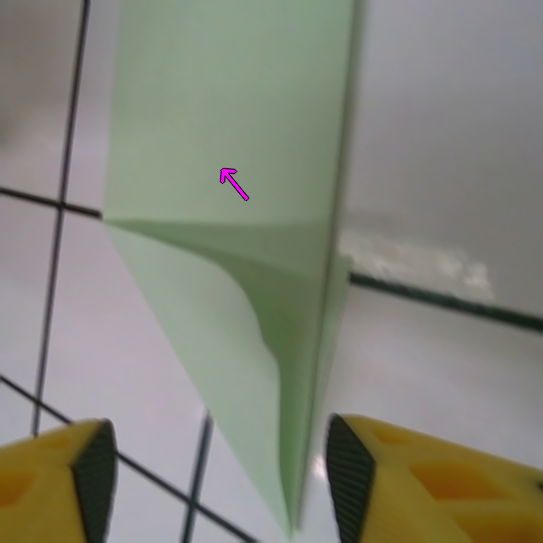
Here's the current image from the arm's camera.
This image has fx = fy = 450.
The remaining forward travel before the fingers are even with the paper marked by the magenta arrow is 0.090m.
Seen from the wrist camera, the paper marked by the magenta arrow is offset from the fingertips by 0.002m to the right.
